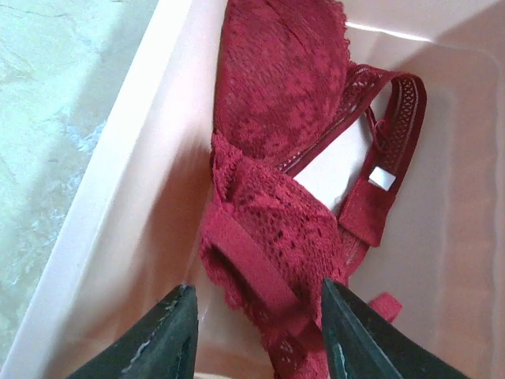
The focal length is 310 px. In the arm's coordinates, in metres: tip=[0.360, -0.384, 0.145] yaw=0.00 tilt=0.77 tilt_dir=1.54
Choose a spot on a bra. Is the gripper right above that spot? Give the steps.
Bra: pixel (272, 242)
Where the gripper would land: (256, 298)
Error right in the picture ~ 0.007 m
Error up in the picture ~ 0.023 m
Picture right, in the arm's axes = (cos(yaw), sin(yaw)) = (cos(0.00), sin(0.00)) = (1.000, 0.000)
Picture up, in the arm's axes = (-sin(yaw), cos(yaw)) = (0.000, 1.000)
Move = error right * picture right + error up * picture up = 0.007 * (1.000, 0.000) + 0.023 * (0.000, 1.000) = (0.007, 0.023) m
Goal = tip + move = (0.360, -0.384) + (0.007, 0.023) = (0.367, -0.361) m
Length of the move = sqrt(0.007**2 + 0.023**2) = 0.024 m
Lined up (within 0.02 m)? 0.024 >= 0.02, so no
